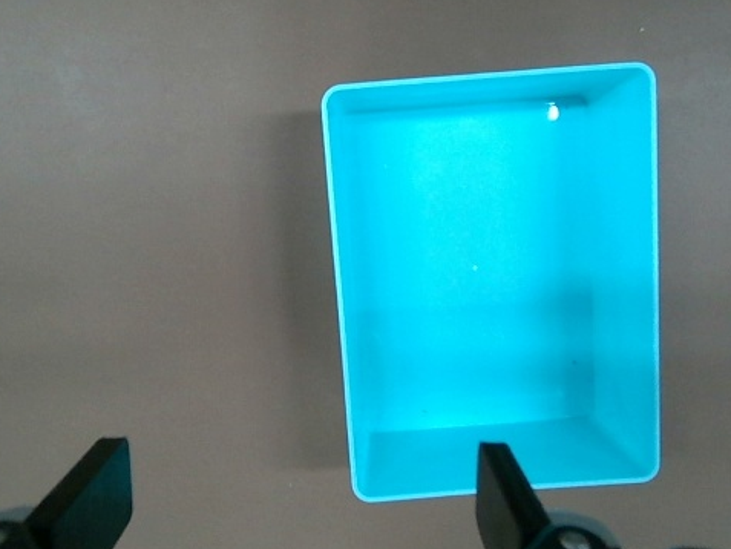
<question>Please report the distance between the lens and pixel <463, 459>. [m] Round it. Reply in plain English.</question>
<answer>Along the camera's viewing axis, pixel <463, 459> is 0.51 meters out.</answer>
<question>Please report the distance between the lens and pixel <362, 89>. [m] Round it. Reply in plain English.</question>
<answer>Along the camera's viewing axis, pixel <362, 89> is 0.41 meters out.</answer>
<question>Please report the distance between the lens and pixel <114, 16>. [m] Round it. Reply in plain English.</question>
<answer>Along the camera's viewing axis, pixel <114, 16> is 0.49 meters out.</answer>
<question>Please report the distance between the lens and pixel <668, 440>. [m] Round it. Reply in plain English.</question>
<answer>Along the camera's viewing axis, pixel <668, 440> is 0.57 meters out.</answer>
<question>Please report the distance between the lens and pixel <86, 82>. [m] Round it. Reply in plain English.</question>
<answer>Along the camera's viewing axis, pixel <86, 82> is 0.50 meters out.</answer>
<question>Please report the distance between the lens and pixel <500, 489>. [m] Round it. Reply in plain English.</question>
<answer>Along the camera's viewing axis, pixel <500, 489> is 0.13 meters out.</answer>
